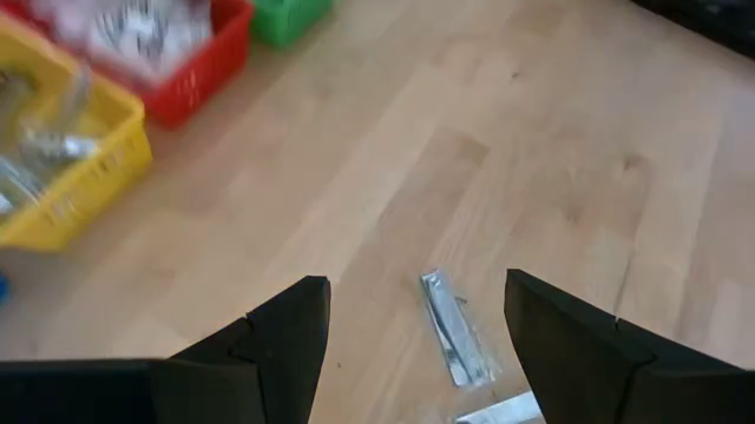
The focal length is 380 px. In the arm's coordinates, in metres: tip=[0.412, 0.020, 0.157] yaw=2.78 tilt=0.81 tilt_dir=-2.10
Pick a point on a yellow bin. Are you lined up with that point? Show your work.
Yellow bin: pixel (51, 219)
Spot straight below the gripper: (356, 348)
Offset right in the image ~ -0.187 m
Offset up in the image ~ 0.065 m
Image right, in the arm's axes = (cos(yaw), sin(yaw)) = (cos(2.78), sin(2.78)) = (-0.935, 0.354)
Image up, in the arm's axes = (-sin(yaw), cos(yaw)) = (-0.354, -0.935)
Move = offset right * image right + offset up * image up = -0.187 * (-0.935, 0.354) + 0.065 * (-0.354, -0.935) = (0.152, -0.127) m
New position = tip + move = (0.412, 0.020) + (0.152, -0.127) = (0.564, -0.107) m
Distance to move = sqrt(0.152**2 + (-0.127)**2) = 0.198 m
Lined up (within 0.02 m)? 0.198 >= 0.02, so no
